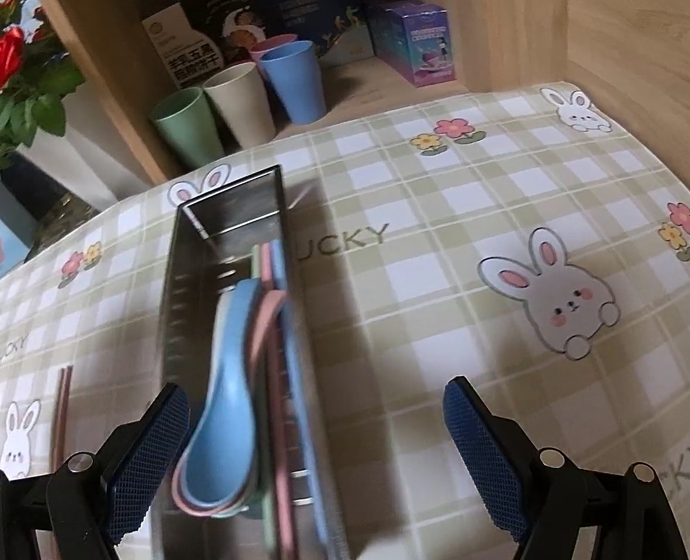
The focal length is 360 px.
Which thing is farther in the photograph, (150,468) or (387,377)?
(387,377)

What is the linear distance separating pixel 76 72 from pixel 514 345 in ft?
1.40

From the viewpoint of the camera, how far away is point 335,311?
0.23 metres

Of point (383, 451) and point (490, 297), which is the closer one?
point (383, 451)

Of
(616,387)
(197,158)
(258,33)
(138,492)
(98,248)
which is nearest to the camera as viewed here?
(138,492)

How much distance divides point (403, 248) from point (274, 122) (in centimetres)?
32.1

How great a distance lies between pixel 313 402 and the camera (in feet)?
0.51

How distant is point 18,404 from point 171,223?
0.857 ft

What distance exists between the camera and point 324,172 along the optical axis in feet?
1.08

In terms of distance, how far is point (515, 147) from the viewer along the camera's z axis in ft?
0.99

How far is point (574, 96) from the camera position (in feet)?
1.12

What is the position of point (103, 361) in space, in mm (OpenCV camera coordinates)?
(-201, 68, 248)

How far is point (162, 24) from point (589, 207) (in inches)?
22.72

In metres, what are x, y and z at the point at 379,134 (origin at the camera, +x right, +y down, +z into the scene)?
(0.038, -0.152, 0.355)

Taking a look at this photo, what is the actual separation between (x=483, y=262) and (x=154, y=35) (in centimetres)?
53.7

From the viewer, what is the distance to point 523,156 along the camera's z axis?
292 mm

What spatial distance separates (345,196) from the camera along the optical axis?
0.30m

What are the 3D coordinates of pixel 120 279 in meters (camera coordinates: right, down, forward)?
(-0.220, -0.003, 0.306)

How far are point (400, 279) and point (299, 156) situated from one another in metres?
0.19

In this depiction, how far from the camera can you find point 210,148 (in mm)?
408

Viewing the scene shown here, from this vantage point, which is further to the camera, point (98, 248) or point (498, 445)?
point (98, 248)

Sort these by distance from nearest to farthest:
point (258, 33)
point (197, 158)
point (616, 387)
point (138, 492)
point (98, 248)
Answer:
point (138, 492) → point (616, 387) → point (98, 248) → point (197, 158) → point (258, 33)

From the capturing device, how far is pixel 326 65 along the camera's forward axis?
567 millimetres
